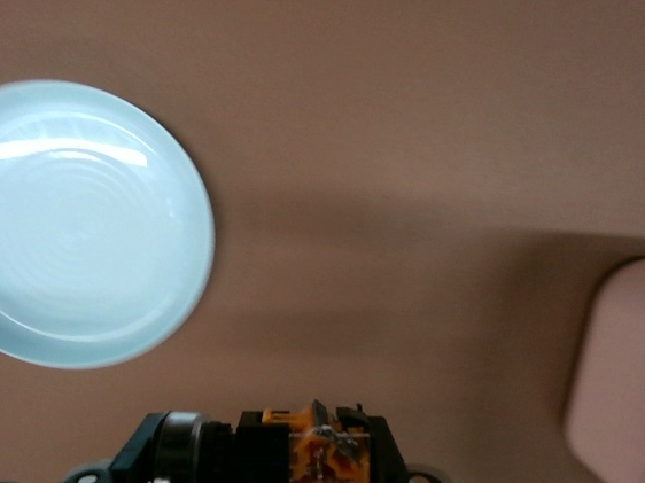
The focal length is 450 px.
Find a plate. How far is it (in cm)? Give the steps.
Location: (68, 234)
Endpoints: (68, 83), (68, 367)
Span in pixels = 367 - 83 = 284 px
Physical span ≈ 18.7 cm
Distance = focal length × physical span / span in pixels = 450 × 18.7 / 284 = 29.6 cm
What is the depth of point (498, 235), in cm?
36.1
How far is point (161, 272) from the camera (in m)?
0.313
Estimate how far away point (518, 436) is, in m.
0.410
